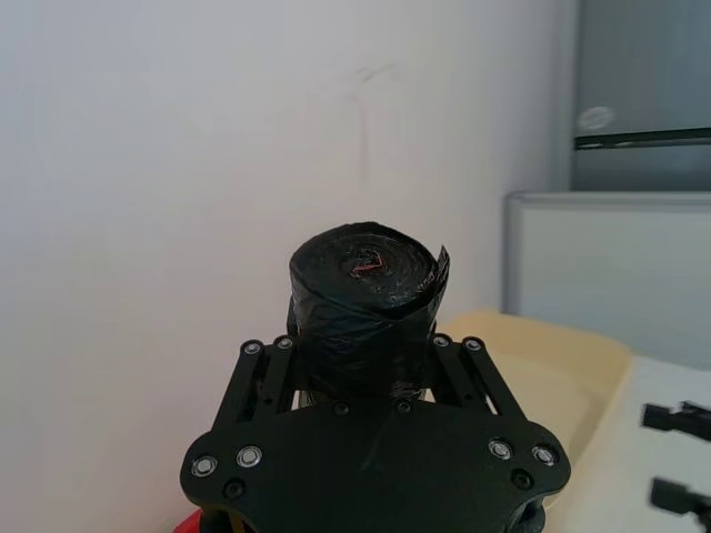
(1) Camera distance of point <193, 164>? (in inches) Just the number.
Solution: 16.1
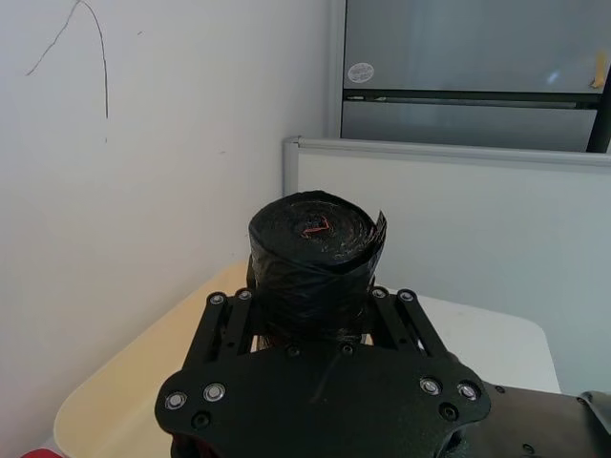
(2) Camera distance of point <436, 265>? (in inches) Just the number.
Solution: 32.0
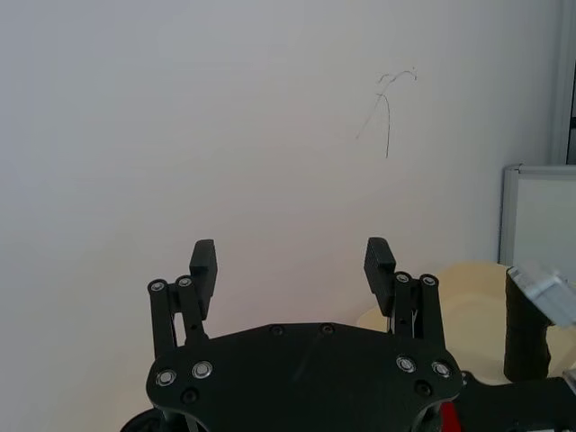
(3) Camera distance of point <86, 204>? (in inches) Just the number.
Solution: 14.7
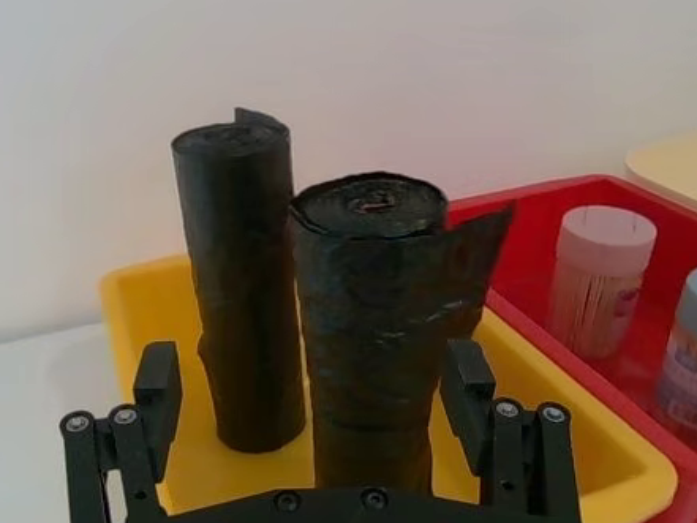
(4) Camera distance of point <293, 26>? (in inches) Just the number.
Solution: 16.1
